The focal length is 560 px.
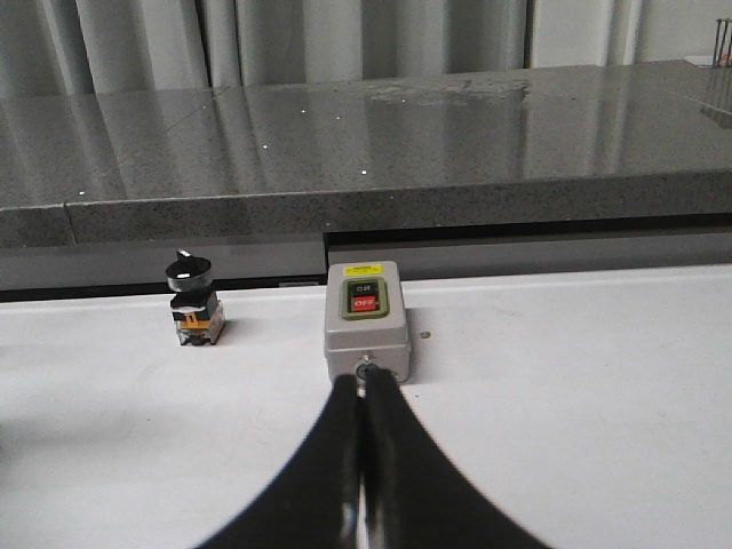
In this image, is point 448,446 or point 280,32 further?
point 280,32

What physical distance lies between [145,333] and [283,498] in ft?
1.462

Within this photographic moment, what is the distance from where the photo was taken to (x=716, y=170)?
473 millimetres

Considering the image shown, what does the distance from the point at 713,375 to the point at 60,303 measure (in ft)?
1.781

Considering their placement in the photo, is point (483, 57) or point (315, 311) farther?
point (483, 57)

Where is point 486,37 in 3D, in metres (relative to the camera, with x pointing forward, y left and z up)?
(1.053, -0.231, 0.416)

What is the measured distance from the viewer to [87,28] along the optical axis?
1000 millimetres

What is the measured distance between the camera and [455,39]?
1029 mm

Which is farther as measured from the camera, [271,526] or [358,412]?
[358,412]

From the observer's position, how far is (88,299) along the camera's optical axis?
21.19 inches

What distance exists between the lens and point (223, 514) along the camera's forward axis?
311 mm

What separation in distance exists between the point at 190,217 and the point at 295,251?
0.322 feet

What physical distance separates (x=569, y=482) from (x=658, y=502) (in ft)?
0.145

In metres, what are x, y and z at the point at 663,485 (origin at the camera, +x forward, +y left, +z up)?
(0.307, -0.163, -0.121)

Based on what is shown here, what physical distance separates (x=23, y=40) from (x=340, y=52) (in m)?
0.584

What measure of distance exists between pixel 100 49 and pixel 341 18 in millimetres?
437

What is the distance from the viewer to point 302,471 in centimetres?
7.6

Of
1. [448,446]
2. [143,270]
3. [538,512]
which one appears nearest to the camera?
[538,512]

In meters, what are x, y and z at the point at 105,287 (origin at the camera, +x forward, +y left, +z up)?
(0.543, 0.246, -0.025)

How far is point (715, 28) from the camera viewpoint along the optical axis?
3.268ft

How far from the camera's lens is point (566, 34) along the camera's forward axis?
101.5 cm

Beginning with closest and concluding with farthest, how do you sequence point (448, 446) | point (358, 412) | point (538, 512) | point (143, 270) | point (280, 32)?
point (358, 412), point (538, 512), point (448, 446), point (143, 270), point (280, 32)

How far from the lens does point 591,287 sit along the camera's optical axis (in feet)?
1.636
